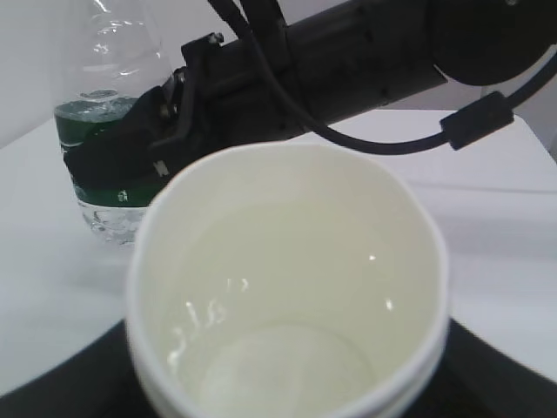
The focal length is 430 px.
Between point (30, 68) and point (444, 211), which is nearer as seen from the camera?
point (444, 211)

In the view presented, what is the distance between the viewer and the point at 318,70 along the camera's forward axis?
0.198 metres

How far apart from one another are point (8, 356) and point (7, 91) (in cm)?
35.1

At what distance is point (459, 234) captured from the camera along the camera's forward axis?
0.296m

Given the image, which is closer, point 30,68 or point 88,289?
point 88,289

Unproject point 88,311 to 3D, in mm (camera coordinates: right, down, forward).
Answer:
(-112, 68, 253)

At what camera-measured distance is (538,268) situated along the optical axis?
10.40 inches

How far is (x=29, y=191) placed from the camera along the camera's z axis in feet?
1.253

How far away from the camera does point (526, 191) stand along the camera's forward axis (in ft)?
1.112

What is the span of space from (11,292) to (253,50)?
21.4cm

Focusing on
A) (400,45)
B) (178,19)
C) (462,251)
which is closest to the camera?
(400,45)

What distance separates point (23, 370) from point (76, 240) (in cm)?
11.2

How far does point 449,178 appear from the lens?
0.362 metres

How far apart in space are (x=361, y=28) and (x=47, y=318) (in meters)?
0.232

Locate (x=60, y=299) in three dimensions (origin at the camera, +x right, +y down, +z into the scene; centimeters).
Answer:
(-13.3, 6.4, 26.3)

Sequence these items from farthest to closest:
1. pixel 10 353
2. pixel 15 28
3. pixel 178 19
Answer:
pixel 178 19, pixel 15 28, pixel 10 353

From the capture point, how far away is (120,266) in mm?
286

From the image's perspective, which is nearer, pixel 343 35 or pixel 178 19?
pixel 343 35

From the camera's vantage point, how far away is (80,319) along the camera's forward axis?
0.814 feet

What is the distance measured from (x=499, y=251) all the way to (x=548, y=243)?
0.112 ft

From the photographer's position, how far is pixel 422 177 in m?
0.366

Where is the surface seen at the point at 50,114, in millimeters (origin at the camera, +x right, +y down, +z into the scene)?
(-288, -101, 544)

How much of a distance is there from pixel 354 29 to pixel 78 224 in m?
0.255
